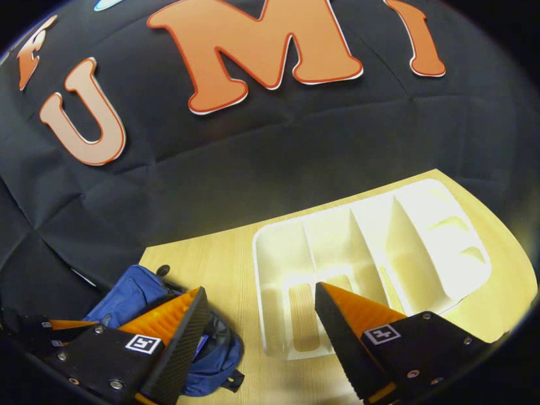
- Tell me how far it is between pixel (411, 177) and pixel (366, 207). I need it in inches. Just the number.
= 16.2
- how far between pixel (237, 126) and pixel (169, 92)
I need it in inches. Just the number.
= 6.5
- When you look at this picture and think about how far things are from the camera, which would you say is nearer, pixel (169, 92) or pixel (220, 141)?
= pixel (169, 92)
